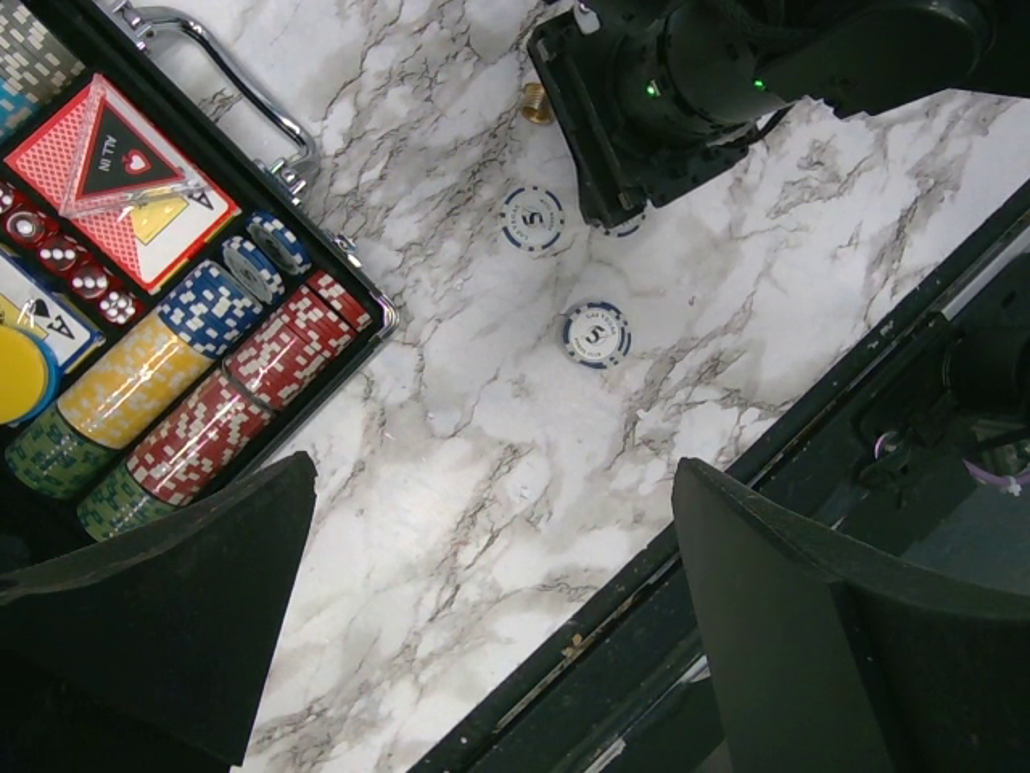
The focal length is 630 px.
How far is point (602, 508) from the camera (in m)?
0.424
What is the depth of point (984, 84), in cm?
16.6
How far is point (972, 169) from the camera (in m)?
0.462
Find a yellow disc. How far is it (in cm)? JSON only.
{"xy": [26, 374], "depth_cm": 31.1}
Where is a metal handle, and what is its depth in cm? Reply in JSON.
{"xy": [295, 177], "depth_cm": 34.0}
